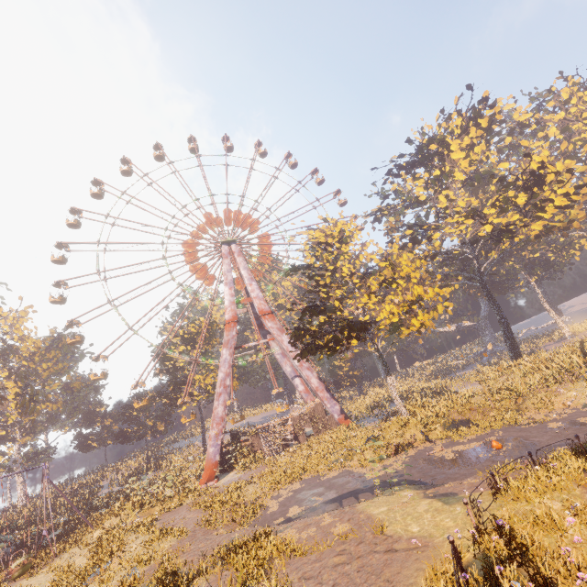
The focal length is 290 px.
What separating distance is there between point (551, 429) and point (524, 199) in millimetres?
22192

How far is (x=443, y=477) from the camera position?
14.5 meters

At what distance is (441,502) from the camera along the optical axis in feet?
36.5

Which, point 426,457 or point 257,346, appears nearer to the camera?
point 426,457

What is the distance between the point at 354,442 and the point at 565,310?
89088mm

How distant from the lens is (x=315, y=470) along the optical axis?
2223 cm

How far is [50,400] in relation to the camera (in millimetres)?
47344

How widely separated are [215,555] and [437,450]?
13720mm

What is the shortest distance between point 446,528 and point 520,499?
8.06 ft

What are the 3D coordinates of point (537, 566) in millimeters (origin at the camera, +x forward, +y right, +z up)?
(6723, 5578, -6250)

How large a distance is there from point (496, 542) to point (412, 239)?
28.3m

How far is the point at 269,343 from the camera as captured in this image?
41062 mm

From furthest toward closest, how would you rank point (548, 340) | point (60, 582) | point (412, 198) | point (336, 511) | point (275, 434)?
point (548, 340) > point (412, 198) > point (275, 434) > point (60, 582) > point (336, 511)

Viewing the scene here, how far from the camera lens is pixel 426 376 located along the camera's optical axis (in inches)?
2174

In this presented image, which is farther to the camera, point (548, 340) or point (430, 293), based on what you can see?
point (548, 340)

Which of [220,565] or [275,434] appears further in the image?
[275,434]

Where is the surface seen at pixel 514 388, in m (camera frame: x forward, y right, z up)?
(22.20, 16.69, -7.18)

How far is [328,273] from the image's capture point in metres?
27.2

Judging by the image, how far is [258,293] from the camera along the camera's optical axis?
123ft

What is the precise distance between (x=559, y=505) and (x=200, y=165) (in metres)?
52.5

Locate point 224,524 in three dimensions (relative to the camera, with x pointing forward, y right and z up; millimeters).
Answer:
(16828, -3970, -13226)

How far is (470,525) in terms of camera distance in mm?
9102

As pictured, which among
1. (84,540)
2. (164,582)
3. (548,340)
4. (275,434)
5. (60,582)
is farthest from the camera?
(548,340)
